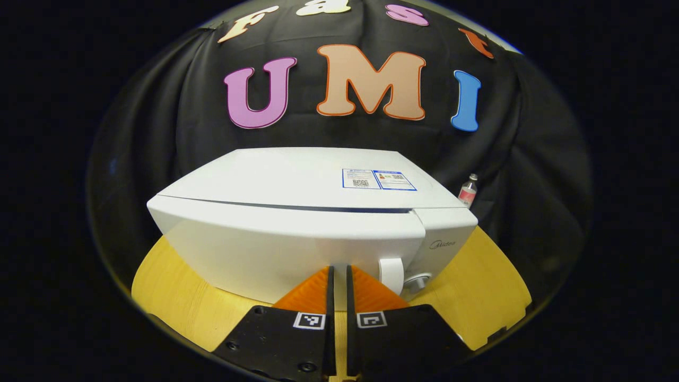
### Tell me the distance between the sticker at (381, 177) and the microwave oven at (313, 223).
12.2 cm or so.

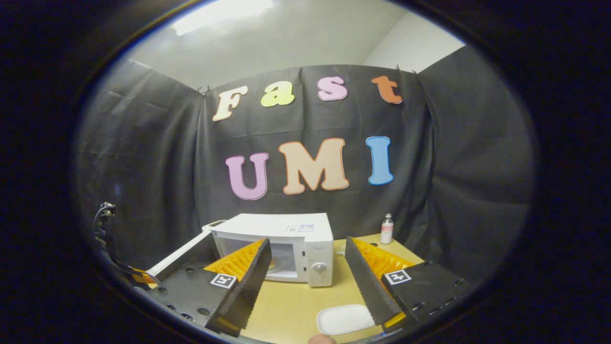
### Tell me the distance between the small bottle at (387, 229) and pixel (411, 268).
78.9 cm or so.

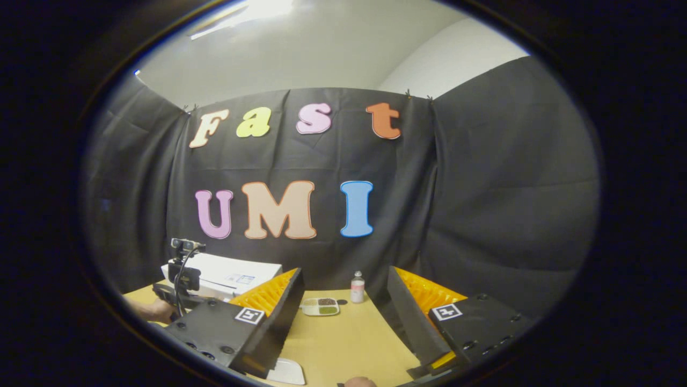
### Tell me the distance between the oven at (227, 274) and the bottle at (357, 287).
56.2 cm or so.

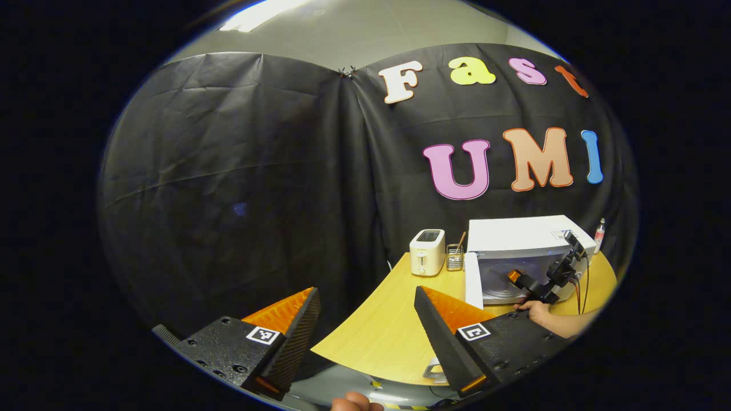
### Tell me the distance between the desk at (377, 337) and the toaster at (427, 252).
39.3 cm or so.

